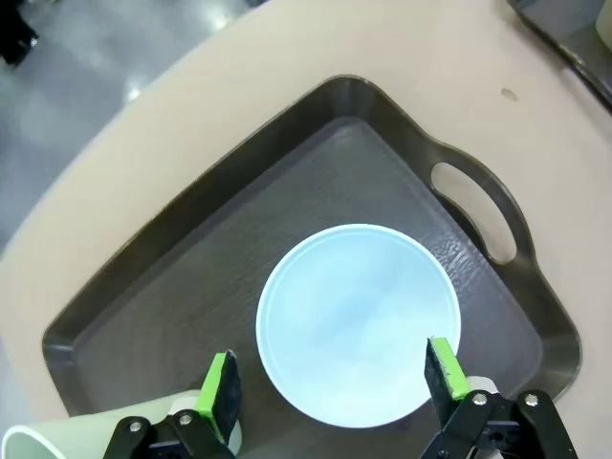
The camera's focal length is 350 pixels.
Q: Which is the more distant of the light blue bowl seen at (359,320) and the surface at (428,86)?
A: the surface at (428,86)
Q: Which is the more distant of the tray handles seen at (473,211) and the surface at (98,444)?
A: the tray handles seen at (473,211)
Q: Which is the more distant of the surface at (382,149) and the surface at (401,241)?
A: the surface at (382,149)
Q: Which is the more distant of the surface at (259,338) and the surface at (40,295)?
A: the surface at (40,295)
Q: Range to the surface at (500,39) in millimetres? A rough figure will do.
A: 253 mm
Q: In the actual world, the tray handles seen at (473,211) are how far from the light blue bowl seen at (359,320) in millimetres? A rough figure will do.
A: 125 mm
Q: Distance of the surface at (98,444) relative to the surface at (500,39) in millimetres? A rough figure will do.
A: 409 mm
